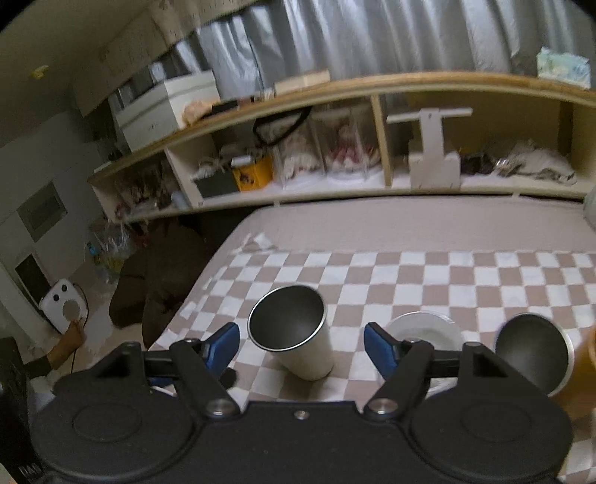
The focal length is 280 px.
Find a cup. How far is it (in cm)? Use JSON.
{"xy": [288, 319], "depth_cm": 30.6}
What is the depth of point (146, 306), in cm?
61.9
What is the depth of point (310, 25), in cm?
67.1
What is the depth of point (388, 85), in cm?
50.5
